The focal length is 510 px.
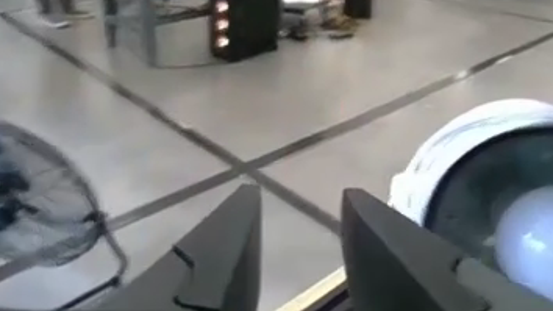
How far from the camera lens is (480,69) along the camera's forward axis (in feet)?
10.964

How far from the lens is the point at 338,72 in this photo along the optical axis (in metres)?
3.283

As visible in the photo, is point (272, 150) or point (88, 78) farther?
point (88, 78)

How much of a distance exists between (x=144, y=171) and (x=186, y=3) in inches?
73.61

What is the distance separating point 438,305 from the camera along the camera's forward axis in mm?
64

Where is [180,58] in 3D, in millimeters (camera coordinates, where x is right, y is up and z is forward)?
(-667, 672, 3451)

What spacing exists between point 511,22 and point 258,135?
2.995 metres

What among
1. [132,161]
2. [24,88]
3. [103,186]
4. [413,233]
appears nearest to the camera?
[413,233]

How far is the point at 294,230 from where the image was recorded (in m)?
1.834

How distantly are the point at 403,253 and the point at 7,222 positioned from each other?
1.481 metres

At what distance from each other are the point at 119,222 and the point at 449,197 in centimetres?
173.9

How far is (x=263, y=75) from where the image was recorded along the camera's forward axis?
3.215 meters

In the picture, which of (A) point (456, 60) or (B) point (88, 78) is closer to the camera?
(B) point (88, 78)

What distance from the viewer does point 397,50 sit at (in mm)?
3672

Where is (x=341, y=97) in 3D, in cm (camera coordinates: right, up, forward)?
(36.9, 33.5, 291.7)

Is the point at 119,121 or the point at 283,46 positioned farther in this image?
the point at 283,46

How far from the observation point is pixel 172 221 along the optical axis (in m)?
1.863

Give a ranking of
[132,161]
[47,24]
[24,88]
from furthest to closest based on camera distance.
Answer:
1. [47,24]
2. [24,88]
3. [132,161]

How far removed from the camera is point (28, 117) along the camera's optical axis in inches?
103.09

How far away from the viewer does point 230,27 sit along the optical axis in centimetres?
332.3

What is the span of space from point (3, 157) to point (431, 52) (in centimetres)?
305.3

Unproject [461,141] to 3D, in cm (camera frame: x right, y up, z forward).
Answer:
(8.8, 0.7, 24.3)

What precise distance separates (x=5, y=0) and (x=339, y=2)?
11.018 ft
